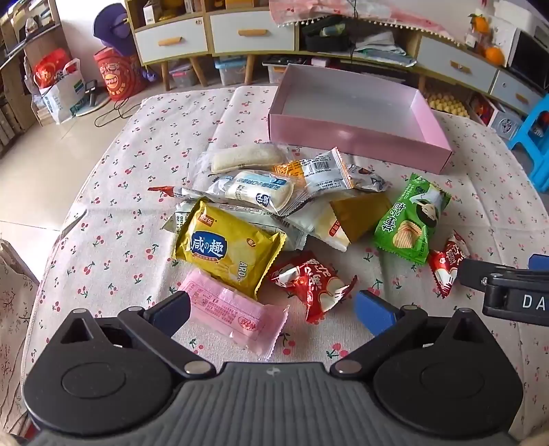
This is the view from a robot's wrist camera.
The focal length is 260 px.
- If I'm looking through this camera, how far away is the spot at x=281, y=207 in centimeters? Answer in a sentence.
- The depth is 22.8 centimeters.
- Which one is more distant from the lens: the spot at x=212, y=184 or the spot at x=170, y=119? Answer in a sentence.
- I'd go with the spot at x=170, y=119.
- The spot at x=218, y=103 is how far from the camera in centimeters? Tell me briefly.
- Close to 40.1 centimeters.
- How far does the camera sit from the spot at x=232, y=279 in centimeters? Answer in a sentence.
- It's 21.0 centimeters away.
- Find the distance between the spot at x=315, y=188 and the camera. Answer in centimeters. Tell me briefly.
- Roughly 23.9 centimeters.
- Depth reading at the spot at x=327, y=102 in centimeters? Tell me briefly.
- Somewhere near 39.2 centimeters.
- Could you work out the distance between the spot at x=281, y=207 and the spot at x=232, y=279 in centimeters? Tell me briefly.
- Looks like 7.7 centimeters.
